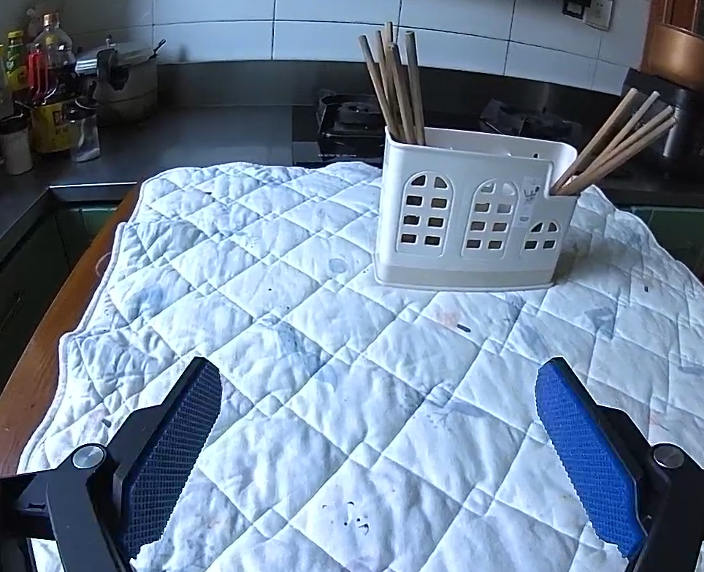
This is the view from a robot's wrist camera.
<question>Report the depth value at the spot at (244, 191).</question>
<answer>23.5 inches</answer>
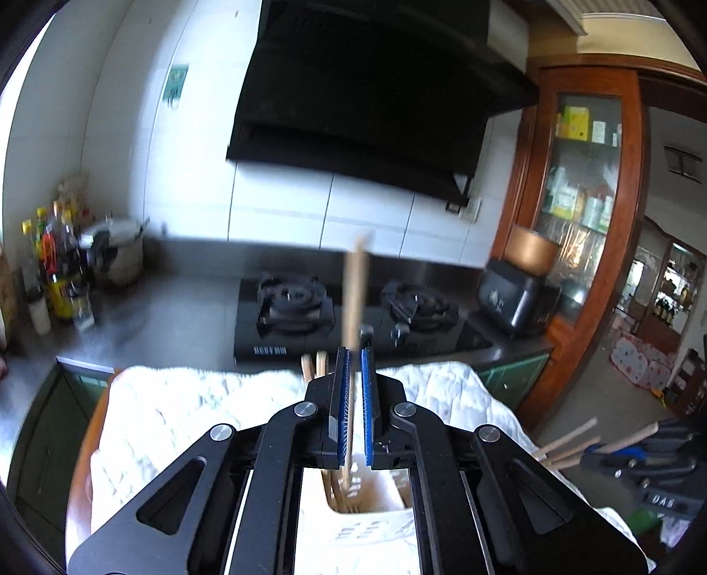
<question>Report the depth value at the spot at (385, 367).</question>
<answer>23.9 inches</answer>
